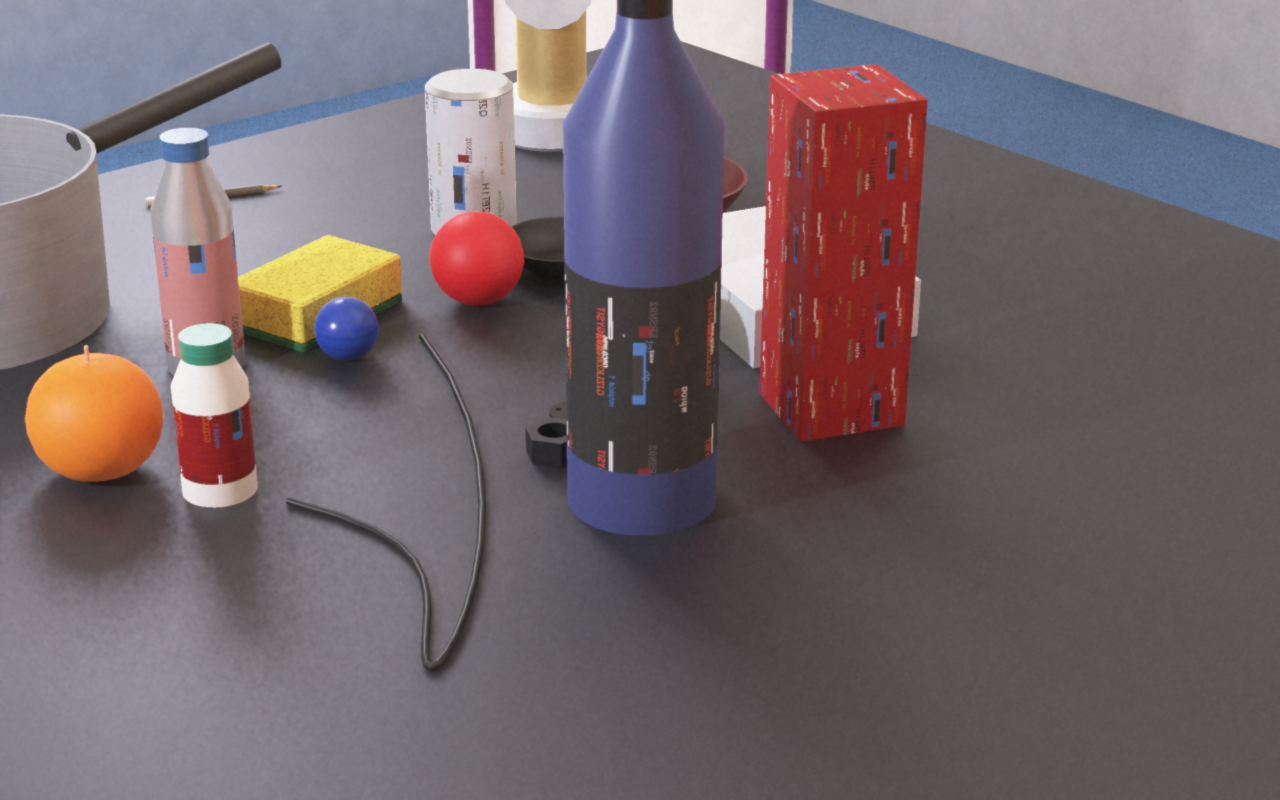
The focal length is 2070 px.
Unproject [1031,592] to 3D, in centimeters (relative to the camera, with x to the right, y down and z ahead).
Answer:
(21.5, 10.6, 113.4)

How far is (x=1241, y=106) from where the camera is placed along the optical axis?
4410mm

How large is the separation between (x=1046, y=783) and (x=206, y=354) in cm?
52.5

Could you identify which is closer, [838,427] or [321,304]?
[838,427]

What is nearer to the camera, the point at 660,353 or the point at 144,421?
the point at 660,353

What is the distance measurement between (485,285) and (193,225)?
21.9 cm

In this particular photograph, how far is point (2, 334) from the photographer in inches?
53.88

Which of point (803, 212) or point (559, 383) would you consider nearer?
point (803, 212)

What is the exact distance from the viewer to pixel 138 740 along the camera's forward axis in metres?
1.009

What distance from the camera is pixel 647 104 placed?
42.65 inches

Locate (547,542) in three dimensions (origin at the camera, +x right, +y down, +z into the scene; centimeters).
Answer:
(-5.3, 8.1, 118.0)

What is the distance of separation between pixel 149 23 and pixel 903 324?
3313 millimetres

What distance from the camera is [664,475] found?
1172mm

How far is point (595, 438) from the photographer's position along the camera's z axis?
3.834 feet

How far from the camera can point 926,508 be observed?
121.7 centimetres

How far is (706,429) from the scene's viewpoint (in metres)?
1.178

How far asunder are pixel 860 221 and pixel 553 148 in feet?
1.877
